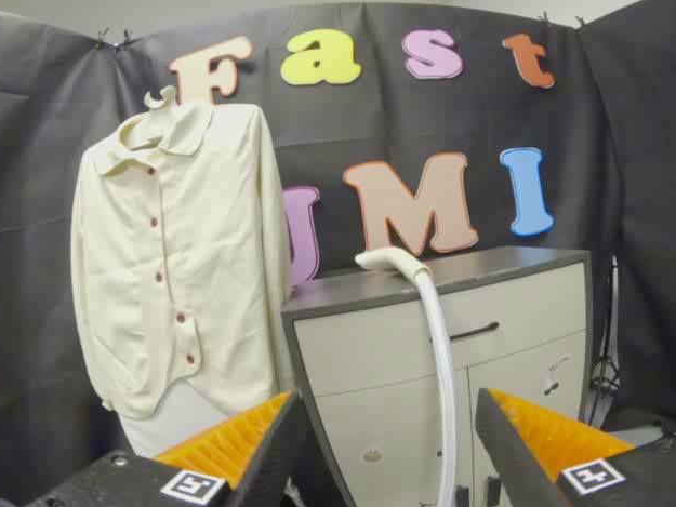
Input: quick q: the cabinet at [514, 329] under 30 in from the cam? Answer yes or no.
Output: Yes
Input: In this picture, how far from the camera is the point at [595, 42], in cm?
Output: 84.4 cm
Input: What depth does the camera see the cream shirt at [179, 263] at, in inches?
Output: 21.1 in
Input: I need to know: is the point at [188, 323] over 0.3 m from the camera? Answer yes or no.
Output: Yes
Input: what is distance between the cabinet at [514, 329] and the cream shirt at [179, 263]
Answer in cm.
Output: 55.6 cm
